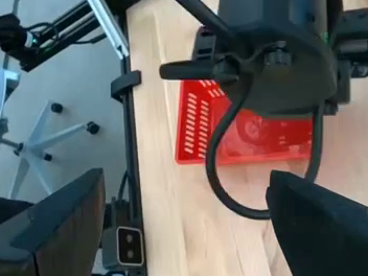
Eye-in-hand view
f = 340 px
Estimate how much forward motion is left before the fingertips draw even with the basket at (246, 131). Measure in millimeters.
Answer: 277 mm along the approach axis.
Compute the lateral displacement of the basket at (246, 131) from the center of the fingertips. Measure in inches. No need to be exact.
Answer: Should be 4 in right.
